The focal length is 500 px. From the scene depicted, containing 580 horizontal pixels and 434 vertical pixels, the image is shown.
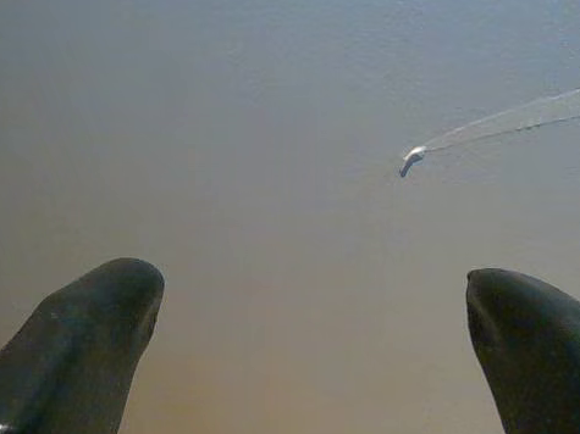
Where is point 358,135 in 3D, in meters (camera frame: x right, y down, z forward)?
(0.043, -0.051, 0.322)

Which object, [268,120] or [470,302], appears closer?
[470,302]

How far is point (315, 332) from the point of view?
1.398 feet

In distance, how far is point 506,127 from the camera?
0.988ft

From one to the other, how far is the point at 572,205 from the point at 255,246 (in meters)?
0.217

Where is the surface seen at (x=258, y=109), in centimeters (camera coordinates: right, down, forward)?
(-2.1, -6.9, 32.5)

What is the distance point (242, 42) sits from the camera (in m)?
0.303

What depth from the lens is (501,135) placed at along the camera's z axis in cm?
30.4

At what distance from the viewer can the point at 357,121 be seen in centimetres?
31.7

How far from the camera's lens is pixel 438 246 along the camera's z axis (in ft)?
1.160

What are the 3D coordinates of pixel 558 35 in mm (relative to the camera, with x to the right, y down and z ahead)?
(140, -95, 270)

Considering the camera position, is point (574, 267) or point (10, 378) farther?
point (574, 267)

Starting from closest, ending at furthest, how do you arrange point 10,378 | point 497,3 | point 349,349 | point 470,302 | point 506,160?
point 10,378 → point 470,302 → point 497,3 → point 506,160 → point 349,349

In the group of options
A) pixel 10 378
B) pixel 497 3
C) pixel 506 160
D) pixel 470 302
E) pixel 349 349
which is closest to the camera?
pixel 10 378

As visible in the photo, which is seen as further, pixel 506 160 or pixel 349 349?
pixel 349 349

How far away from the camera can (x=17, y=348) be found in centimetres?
6.5

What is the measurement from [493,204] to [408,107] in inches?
3.40

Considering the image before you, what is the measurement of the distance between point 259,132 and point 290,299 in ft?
0.484

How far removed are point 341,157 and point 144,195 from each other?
155 millimetres

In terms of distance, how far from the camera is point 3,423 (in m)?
0.054

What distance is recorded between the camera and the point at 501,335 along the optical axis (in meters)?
0.087

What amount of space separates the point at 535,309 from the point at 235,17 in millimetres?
263

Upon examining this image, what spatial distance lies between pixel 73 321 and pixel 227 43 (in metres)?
0.265
